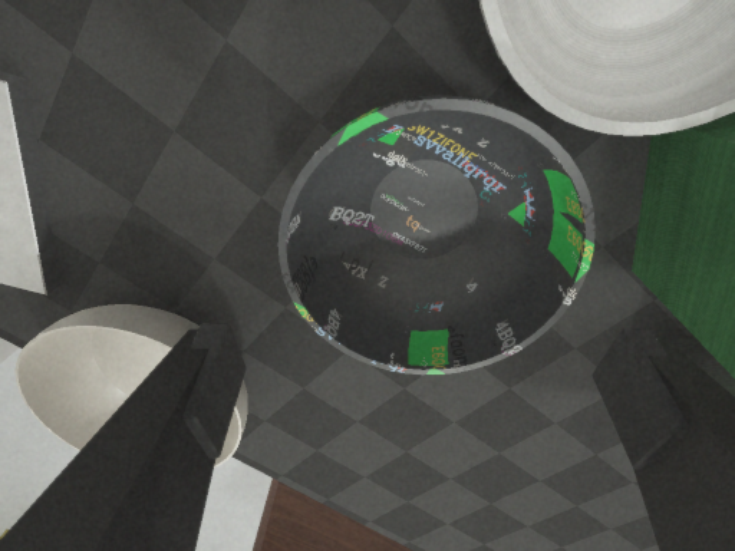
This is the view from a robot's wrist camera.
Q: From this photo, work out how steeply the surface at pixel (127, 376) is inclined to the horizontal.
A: 0°
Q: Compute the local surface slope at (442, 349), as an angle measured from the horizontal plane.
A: 82°
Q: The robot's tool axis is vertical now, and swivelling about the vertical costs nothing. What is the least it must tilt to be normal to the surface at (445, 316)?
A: 57°
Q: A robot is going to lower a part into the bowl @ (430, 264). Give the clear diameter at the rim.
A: 3.3 inches
